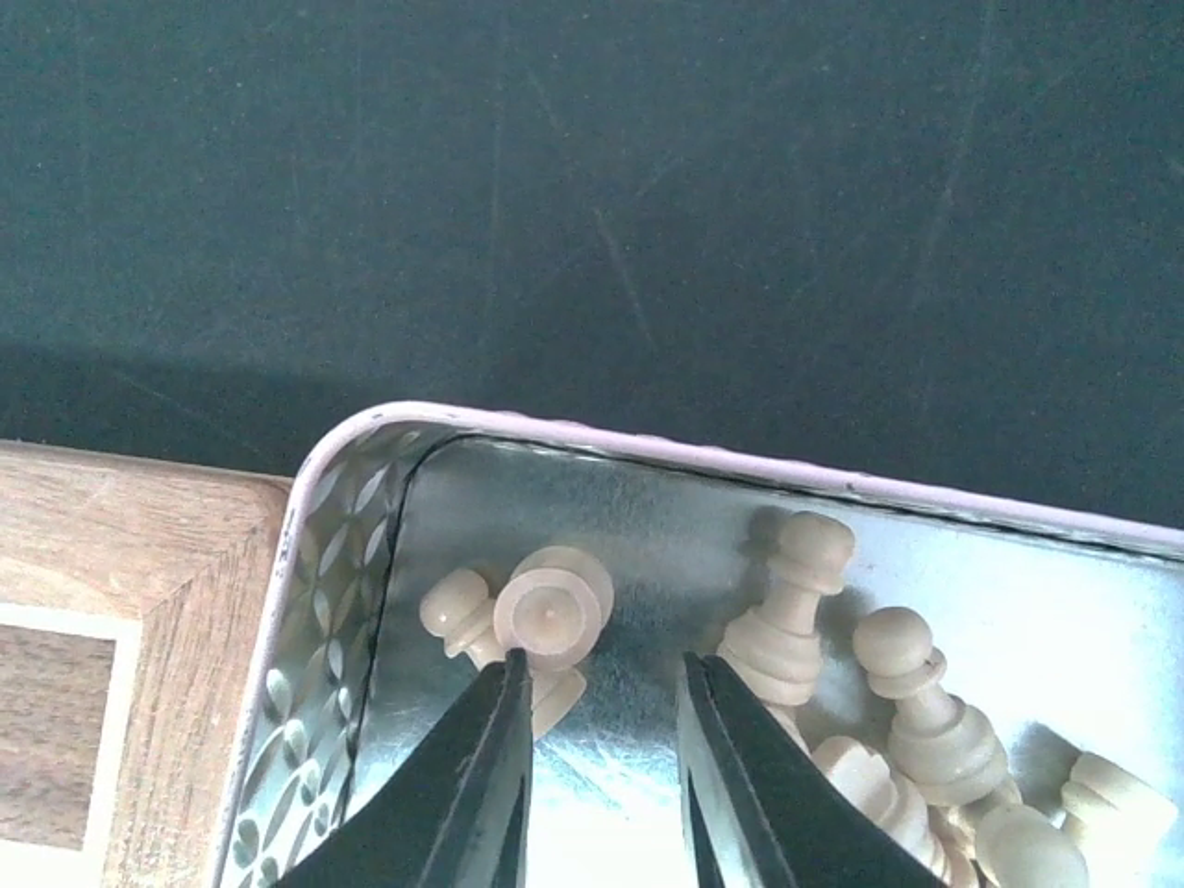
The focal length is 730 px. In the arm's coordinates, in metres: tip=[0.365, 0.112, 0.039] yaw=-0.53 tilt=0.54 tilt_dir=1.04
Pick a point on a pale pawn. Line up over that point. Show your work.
Pale pawn: pixel (944, 740)
Where the gripper would land: (604, 658)
Error right in the image ≈ 0.051 m
Error up in the image ≈ -0.010 m
Image right, in the arm's axes = (cos(yaw), sin(yaw)) = (cos(-0.53), sin(-0.53)) = (0.863, -0.506)
Image up, in the arm's axes = (-sin(yaw), cos(yaw)) = (0.506, 0.863)
Move = error right · image right + error up · image up = 0.051 · (0.863, -0.506) + (-0.010) · (0.506, 0.863) = (0.039, -0.034) m
Goal = tip + move = (0.365, 0.112) + (0.039, -0.034) = (0.404, 0.078) m
Distance to move = √(0.039² + (-0.034)²) = 0.052 m
Lined up already (within 0.02 m)? 0.052 ≥ 0.02, so no
